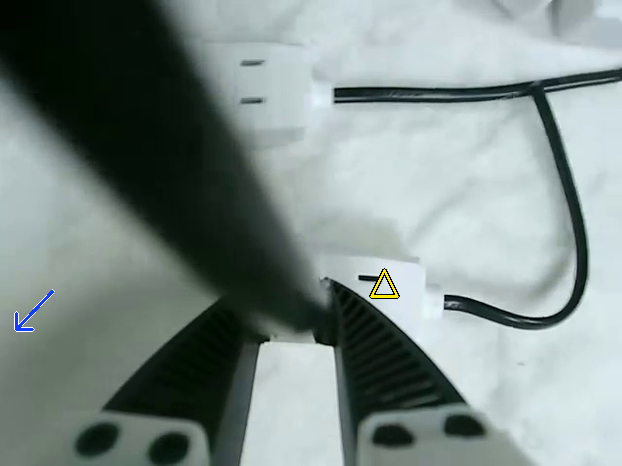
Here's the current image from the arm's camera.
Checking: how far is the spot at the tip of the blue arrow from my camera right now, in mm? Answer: 142 mm
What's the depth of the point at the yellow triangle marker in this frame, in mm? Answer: 138 mm
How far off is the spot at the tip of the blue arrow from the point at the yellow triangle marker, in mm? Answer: 120 mm
